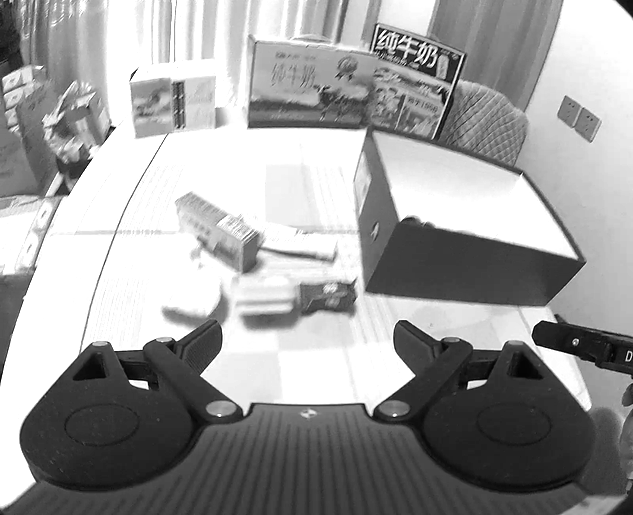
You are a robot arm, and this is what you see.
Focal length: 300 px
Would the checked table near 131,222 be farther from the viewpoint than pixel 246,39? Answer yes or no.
No
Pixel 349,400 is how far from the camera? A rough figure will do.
Around 26 cm
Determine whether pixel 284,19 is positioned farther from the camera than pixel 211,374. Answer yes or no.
Yes
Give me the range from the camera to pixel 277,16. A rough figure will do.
Around 111 cm
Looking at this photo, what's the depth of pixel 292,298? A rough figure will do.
Around 28 cm
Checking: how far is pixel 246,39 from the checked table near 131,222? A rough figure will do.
Around 133 cm
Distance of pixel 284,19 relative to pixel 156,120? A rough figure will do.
Around 108 cm
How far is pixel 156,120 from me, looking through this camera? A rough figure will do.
Around 51 cm
